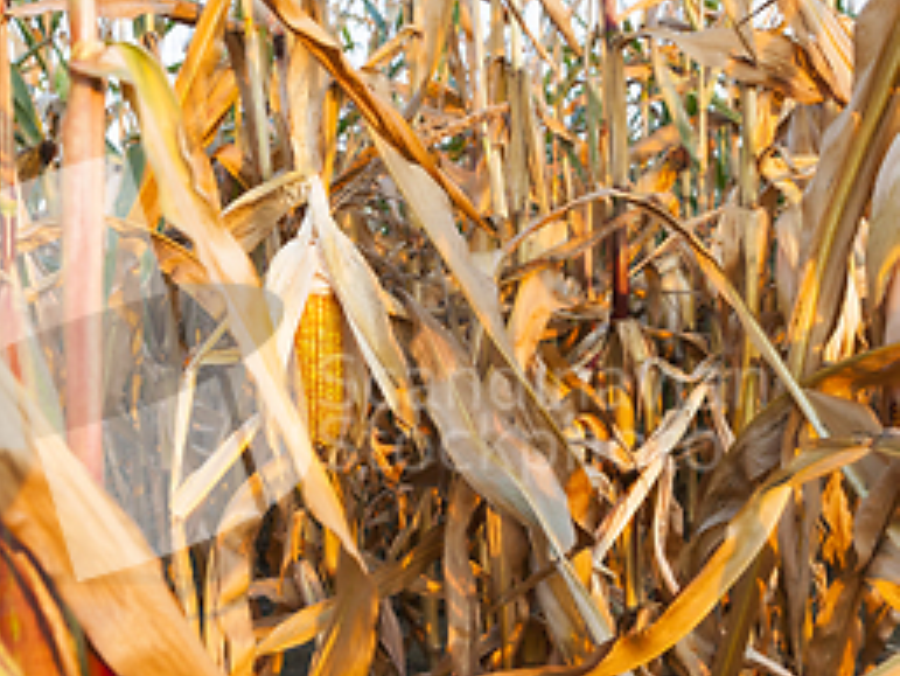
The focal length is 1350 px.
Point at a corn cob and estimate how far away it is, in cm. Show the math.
Pixel: (323, 366)
Endpoints: (320, 274), (327, 446)
Span in the image = sqrt((327 - 320)**2 + (446 - 274)**2) = 172 px
Real span ~ 14.6 cm
Depth = focal length * real span / span in the image = 1350 * 14.6 / 172 = 114.6 cm
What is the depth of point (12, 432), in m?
0.582
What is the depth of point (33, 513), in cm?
58.5
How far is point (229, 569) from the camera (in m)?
1.049
